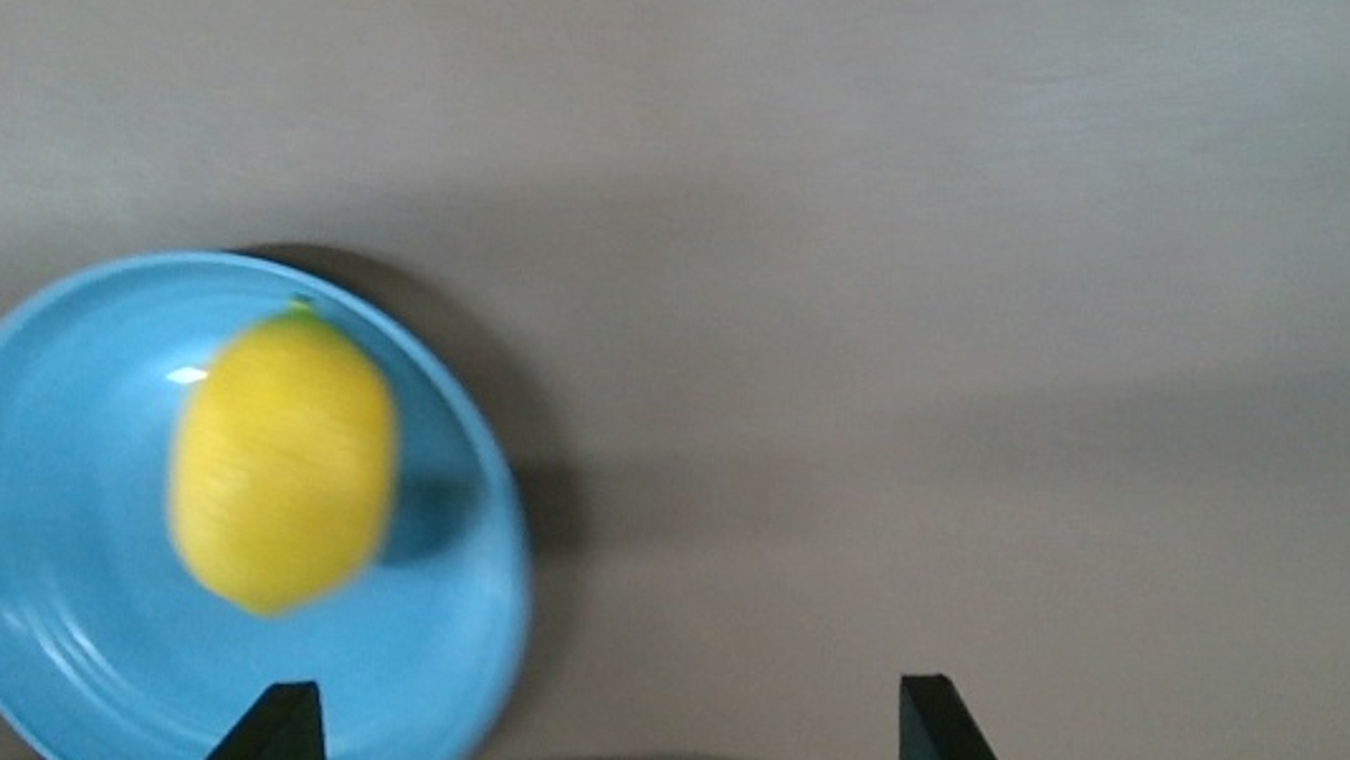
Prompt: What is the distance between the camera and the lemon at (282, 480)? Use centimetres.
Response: The depth of the lemon at (282, 480) is 26.8 cm.

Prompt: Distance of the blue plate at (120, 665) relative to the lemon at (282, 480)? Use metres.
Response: The lemon at (282, 480) and the blue plate at (120, 665) are 0.134 m apart.

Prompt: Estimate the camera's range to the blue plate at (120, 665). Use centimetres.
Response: From where the picture was taken, the blue plate at (120, 665) is about 33.8 cm away.

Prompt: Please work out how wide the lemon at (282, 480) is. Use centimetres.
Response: The width across the lemon at (282, 480) works out to 7.4 cm.

